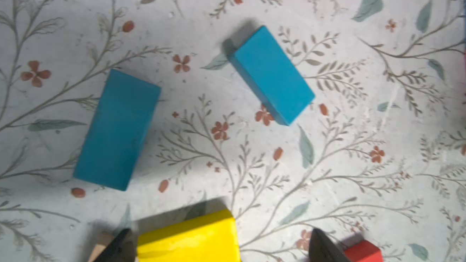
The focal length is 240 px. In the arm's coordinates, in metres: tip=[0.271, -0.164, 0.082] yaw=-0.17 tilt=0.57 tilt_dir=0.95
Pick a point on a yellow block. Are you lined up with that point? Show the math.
Yellow block: at (189, 250)
Spot straight below the gripper: (194, 191)
Offset right in the image ≈ -0.005 m
Offset up in the image ≈ -0.028 m
Image right, in the arm's axes = (cos(yaw), sin(yaw)) = (cos(-0.17), sin(-0.17)) = (0.986, -0.169)
Image up, in the arm's axes = (-sin(yaw), cos(yaw)) = (0.169, 0.986)
Move = offset right * image right + offset up * image up = -0.005 * (0.986, -0.169) + (-0.028) * (0.169, 0.986) = (-0.010, -0.027) m
Target = tip + move = (0.271, -0.164) + (-0.010, -0.027) = (0.261, -0.191) m
Distance to move = sqrt((-0.010)^2 + (-0.027)^2) = 0.029 m
Lined up (within 0.02 m)? 0.029 >= 0.02, so no
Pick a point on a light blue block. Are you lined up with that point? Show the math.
Light blue block: at (119, 128)
Spot straight below the gripper: (194, 191)
Offset right in the image ≈ -0.046 m
Offset up in the image ≈ 0.041 m
Image right, in the arm's axes = (cos(yaw), sin(yaw)) = (cos(-0.17), sin(-0.17)) = (0.986, -0.169)
Image up, in the arm's axes = (-sin(yaw), cos(yaw)) = (0.169, 0.986)
Move = offset right * image right + offset up * image up = -0.046 * (0.986, -0.169) + 0.041 * (0.169, 0.986) = (-0.038, 0.048) m
Target = tip + move = (0.271, -0.164) + (-0.038, 0.048) = (0.233, -0.116) m
Distance to move = sqrt((-0.038)^2 + 0.048^2) = 0.061 m
Lined up (within 0.02 m)? 0.061 >= 0.02, so no
